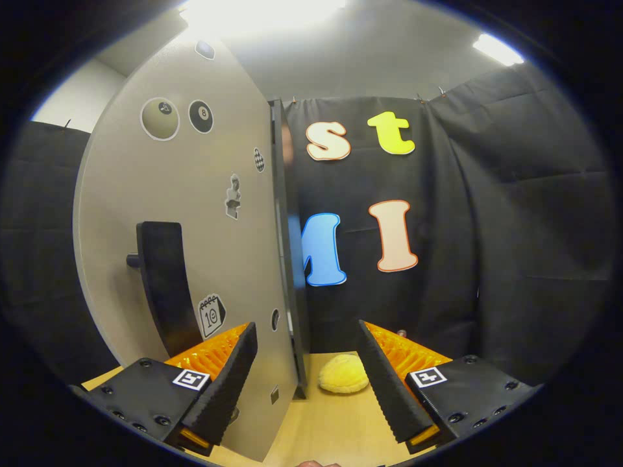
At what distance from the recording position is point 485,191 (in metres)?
0.644

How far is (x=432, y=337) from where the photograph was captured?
0.715 m

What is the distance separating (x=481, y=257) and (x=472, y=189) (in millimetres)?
331

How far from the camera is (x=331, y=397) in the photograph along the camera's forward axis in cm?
44.1

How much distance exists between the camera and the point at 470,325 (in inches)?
26.19

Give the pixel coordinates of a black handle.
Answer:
[163, 285]

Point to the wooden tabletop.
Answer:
(336, 428)

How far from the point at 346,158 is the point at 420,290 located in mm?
696

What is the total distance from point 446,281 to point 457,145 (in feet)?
2.289

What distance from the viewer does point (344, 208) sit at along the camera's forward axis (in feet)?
2.691

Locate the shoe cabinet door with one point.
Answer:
(180, 214)

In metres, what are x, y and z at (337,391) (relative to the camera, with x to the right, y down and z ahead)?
(0.079, 0.534, 0.457)

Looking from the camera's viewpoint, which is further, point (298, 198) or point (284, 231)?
point (298, 198)

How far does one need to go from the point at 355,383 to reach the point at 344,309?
36.3cm

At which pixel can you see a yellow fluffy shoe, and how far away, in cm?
(344,373), 48.6 cm

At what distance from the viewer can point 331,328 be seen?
0.781 meters

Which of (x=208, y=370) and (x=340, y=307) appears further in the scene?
(x=340, y=307)

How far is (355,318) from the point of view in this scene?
0.778 metres

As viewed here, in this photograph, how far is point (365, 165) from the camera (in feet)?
2.719

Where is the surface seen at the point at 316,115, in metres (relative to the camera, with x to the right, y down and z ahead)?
(0.025, -0.650, 0.870)
